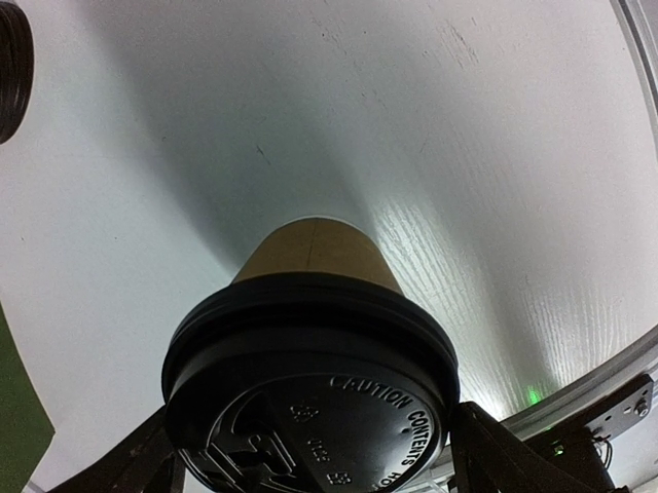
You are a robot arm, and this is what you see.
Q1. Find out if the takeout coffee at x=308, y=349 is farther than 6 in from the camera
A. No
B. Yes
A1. A

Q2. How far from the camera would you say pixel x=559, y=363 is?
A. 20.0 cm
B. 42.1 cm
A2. A

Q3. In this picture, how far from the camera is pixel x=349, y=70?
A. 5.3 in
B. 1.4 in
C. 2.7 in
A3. A

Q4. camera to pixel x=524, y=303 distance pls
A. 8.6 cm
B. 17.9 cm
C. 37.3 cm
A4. B

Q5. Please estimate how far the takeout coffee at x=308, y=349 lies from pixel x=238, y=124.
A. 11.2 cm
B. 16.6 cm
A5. A

